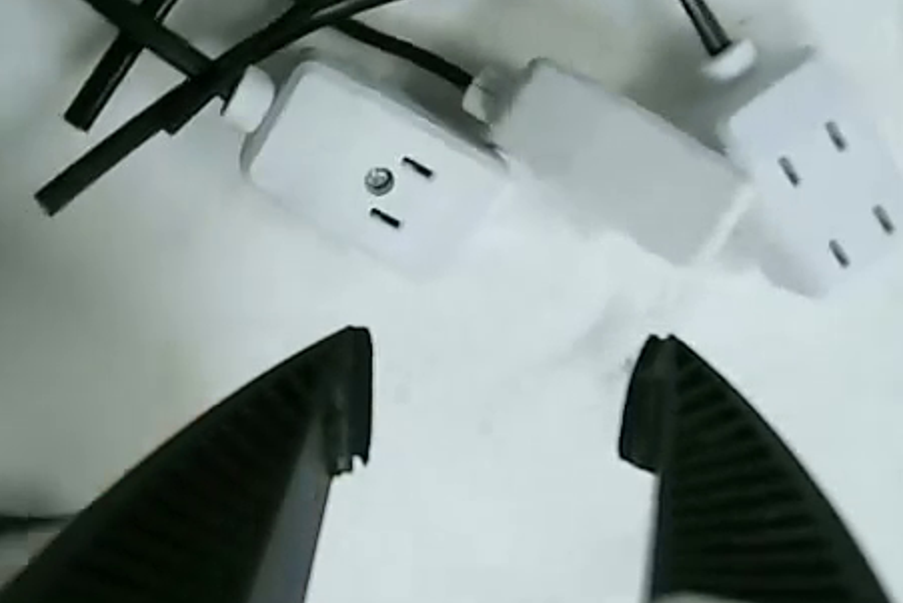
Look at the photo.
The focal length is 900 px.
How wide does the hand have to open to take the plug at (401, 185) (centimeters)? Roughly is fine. approximately 3 cm
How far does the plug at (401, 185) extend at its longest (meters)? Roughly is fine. approximately 0.05 m
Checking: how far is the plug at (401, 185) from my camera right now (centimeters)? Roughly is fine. approximately 18 cm
